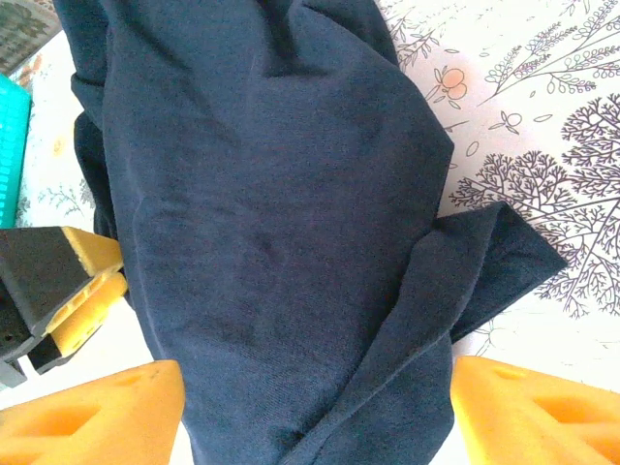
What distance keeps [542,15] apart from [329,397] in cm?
18.2

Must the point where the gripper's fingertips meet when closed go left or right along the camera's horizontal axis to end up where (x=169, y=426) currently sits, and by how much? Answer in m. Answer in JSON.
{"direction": "left", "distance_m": 0.034}

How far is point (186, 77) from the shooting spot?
21.1 centimetres

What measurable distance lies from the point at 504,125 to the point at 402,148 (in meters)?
0.048

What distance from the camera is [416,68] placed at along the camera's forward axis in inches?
7.57

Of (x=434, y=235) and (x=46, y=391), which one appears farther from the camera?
(x=46, y=391)

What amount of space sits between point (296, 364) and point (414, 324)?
0.154 feet

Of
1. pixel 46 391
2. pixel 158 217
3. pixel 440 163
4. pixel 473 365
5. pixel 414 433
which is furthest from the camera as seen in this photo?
pixel 46 391

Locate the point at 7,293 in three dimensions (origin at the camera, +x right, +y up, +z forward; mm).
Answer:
(-152, -30, 186)

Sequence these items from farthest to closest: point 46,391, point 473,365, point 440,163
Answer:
point 46,391 → point 440,163 → point 473,365

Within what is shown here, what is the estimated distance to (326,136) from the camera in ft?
0.555

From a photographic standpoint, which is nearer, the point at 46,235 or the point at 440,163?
the point at 440,163

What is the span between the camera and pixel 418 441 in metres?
0.138

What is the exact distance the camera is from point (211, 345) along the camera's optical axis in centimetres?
15.9

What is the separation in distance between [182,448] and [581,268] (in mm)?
255

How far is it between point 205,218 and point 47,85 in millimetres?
434

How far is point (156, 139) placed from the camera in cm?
20.6

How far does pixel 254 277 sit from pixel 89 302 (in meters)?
0.166

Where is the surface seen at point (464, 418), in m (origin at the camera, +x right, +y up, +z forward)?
(0.035, -0.043, 0.087)

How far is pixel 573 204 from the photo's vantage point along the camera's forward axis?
14.7 cm

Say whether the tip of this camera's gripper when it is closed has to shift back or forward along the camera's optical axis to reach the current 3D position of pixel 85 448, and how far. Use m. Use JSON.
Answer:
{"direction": "back", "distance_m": 0.037}

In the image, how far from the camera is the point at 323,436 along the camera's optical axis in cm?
12.7

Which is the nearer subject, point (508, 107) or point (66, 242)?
point (508, 107)

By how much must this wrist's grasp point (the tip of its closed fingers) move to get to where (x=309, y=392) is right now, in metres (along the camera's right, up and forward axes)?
(-0.002, -0.024, 0.047)

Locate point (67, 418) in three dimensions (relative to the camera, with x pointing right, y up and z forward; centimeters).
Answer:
(-4.7, -3.5, 7.1)

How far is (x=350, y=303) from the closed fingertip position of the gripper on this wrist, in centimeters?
5.6

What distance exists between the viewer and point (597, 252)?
141 millimetres
